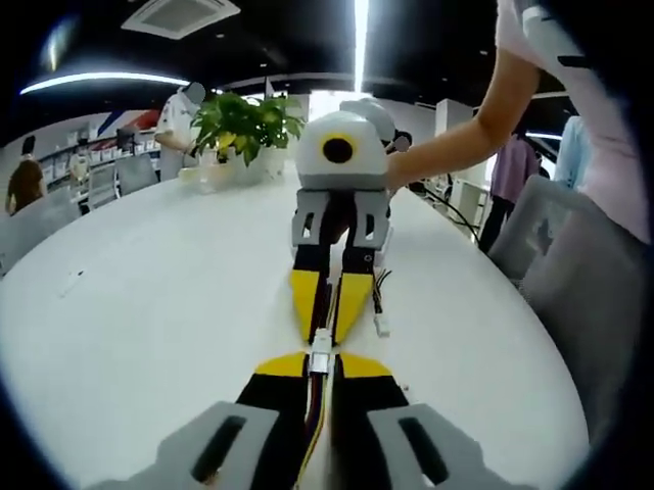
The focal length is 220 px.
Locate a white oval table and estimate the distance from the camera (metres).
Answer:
(153, 306), 0.142 metres

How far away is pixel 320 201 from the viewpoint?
0.18 metres

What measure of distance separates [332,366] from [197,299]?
0.13m

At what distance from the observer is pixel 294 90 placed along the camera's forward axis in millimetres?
4608

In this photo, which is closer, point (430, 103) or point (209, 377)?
point (209, 377)

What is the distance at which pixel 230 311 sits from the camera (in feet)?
0.51

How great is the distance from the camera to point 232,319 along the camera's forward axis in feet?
0.48

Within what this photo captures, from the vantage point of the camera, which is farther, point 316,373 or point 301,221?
point 301,221

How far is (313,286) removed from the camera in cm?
14.1

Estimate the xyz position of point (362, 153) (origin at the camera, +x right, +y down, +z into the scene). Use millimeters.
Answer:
(27, -75, 148)

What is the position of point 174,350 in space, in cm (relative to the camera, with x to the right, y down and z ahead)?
(-10.4, 6.7, 11.0)

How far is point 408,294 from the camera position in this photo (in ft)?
0.62

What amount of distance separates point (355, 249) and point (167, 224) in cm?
35.1

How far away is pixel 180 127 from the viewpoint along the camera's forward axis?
3.106ft

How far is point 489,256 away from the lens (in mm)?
281

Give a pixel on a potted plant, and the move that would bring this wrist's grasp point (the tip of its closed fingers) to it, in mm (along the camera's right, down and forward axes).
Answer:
(245, 128), offset (-227, -410, 392)

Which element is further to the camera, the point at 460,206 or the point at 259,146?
the point at 460,206

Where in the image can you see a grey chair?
(572, 276)

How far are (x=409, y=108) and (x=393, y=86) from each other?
2.617 feet

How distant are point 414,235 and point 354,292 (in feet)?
0.76
